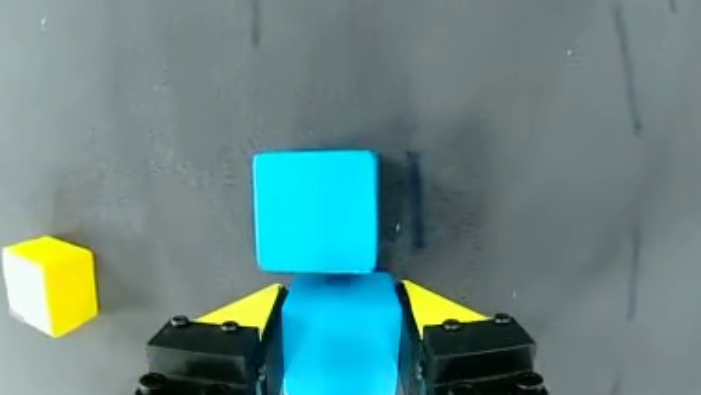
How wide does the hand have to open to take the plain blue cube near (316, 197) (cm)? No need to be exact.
About 3 centimeters, judging by the image.

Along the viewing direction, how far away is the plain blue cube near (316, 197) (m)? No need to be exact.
Looks like 0.09 meters.

